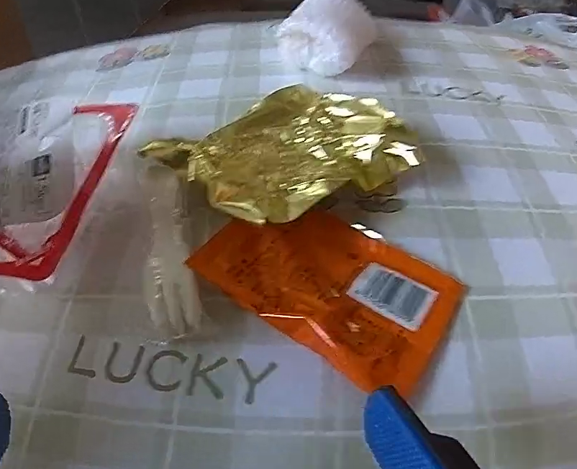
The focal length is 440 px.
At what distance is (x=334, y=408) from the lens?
6.62 inches

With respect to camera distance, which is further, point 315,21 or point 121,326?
point 315,21

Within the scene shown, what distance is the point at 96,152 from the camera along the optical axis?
0.685 feet

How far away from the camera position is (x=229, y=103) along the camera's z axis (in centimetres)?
32.9

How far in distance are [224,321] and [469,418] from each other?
0.118 metres

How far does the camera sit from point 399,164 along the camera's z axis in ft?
0.794

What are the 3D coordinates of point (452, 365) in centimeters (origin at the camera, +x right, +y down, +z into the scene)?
(7.4, 5.5, 18.0)

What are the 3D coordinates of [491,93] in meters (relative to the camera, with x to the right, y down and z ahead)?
(0.180, -0.121, 0.342)

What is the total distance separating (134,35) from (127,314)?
1668 millimetres

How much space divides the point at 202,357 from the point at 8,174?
0.139 metres

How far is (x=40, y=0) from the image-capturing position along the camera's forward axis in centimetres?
99.0

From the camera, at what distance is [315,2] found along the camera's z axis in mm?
360

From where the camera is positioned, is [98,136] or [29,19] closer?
[98,136]

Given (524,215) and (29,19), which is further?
(29,19)

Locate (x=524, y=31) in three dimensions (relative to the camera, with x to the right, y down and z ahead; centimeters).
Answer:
(66.5, -54.2, 98.1)

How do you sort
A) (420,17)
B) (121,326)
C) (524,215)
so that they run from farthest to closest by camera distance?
(420,17)
(524,215)
(121,326)

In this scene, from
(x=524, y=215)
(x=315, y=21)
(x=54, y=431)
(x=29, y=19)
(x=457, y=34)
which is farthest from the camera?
(x=29, y=19)

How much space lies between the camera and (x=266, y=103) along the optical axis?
29.0cm

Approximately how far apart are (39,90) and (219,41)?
193 millimetres

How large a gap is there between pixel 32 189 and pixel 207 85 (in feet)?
0.657

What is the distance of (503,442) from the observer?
155 millimetres

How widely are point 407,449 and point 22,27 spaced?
1121mm

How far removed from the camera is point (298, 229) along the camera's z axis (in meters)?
0.223
